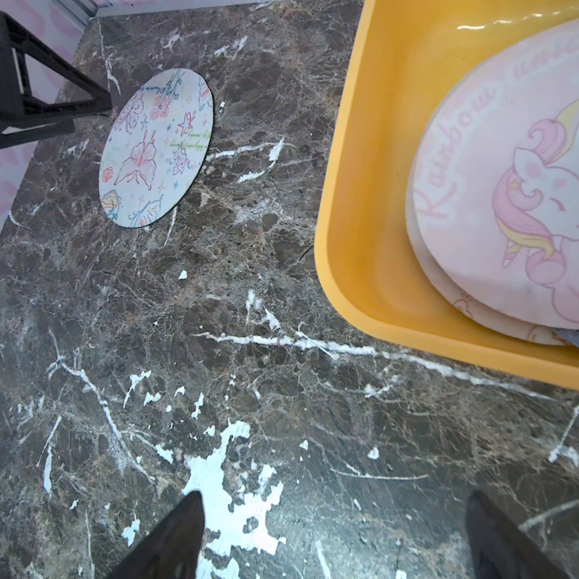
What vertical correction in the tool frame aligns the tool tip with the yellow box seen at (420,41)? I need it in cm. Tell me briefly.
Estimate: 13.5 centimeters up.
Sideways, where's the unicorn coaster seen at (153,155) compared to the fingertips? I need it in cm. Tell me briefly.
I'd say 20.7 centimeters left.
Camera view: the yellow box seen at (420,41) left or right of the gripper? Tell me briefly.
My answer: right.
Report the distance the yellow box seen at (420,41) lies ahead of the fingertips along the gripper's heading. I need it in cm. Tell me briefly.
About 23.7 centimeters, forward only.
